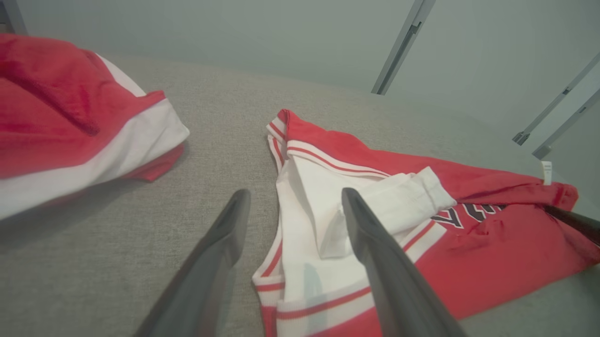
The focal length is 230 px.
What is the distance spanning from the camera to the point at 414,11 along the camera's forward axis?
0.67 m

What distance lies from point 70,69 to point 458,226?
0.34 m

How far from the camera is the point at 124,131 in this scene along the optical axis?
0.14 metres

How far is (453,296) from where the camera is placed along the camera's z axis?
16.2 cm

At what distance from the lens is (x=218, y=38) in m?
0.57

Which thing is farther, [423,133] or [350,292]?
[423,133]

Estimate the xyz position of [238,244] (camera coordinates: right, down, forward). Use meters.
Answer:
(-0.022, 0.030, 0.085)

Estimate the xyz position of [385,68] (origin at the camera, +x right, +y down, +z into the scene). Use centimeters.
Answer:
(29.6, -31.9, 78.3)

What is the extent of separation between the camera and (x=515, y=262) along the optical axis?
0.656ft

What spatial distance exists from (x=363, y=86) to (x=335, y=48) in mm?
186

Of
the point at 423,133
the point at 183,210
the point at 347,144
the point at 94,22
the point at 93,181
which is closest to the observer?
the point at 93,181

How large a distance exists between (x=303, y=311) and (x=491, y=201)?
25.5 cm

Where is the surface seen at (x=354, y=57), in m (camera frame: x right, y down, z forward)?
(0.173, -0.322, 0.710)

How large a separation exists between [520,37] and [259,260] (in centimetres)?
113.1

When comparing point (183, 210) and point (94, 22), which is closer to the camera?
point (183, 210)

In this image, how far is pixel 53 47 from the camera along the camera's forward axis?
0.15 meters

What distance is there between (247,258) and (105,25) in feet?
2.06

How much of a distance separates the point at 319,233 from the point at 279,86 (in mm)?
259

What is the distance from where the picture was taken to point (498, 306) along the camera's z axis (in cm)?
18.3

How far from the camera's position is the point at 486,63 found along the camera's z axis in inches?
32.35

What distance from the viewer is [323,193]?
0.576ft

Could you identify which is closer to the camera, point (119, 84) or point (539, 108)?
point (119, 84)

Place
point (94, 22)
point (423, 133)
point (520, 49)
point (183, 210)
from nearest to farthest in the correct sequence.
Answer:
point (183, 210) < point (423, 133) < point (94, 22) < point (520, 49)
